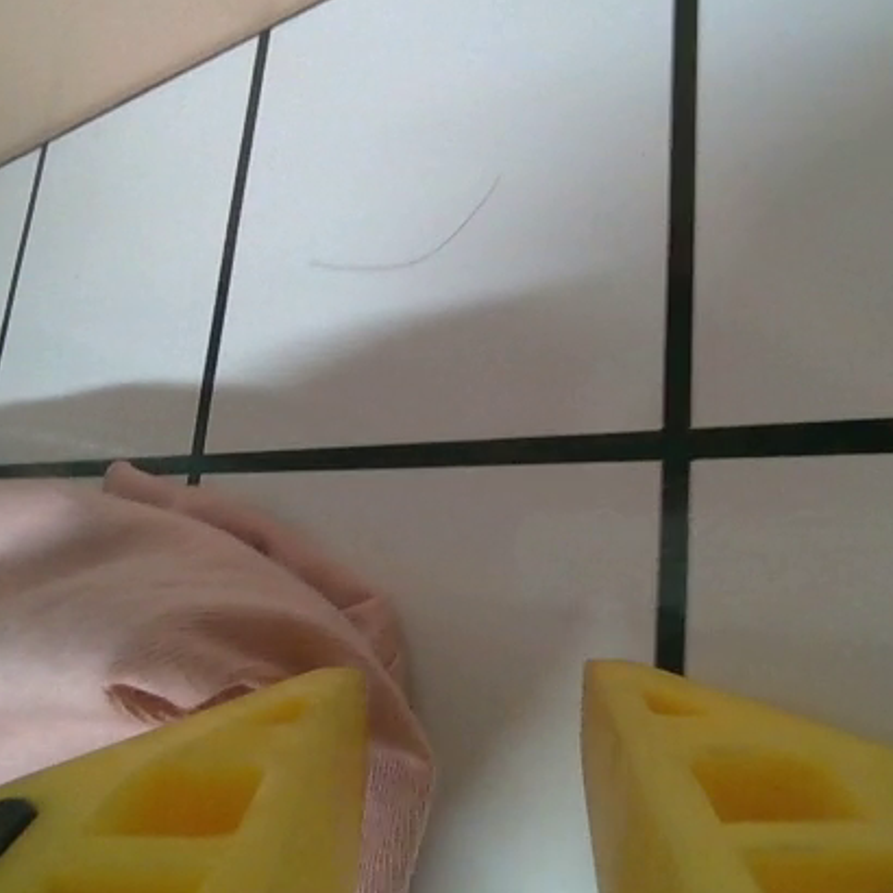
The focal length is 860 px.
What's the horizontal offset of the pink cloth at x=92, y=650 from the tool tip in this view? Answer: left by 55 mm
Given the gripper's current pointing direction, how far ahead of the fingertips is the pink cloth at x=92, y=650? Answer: 27 mm
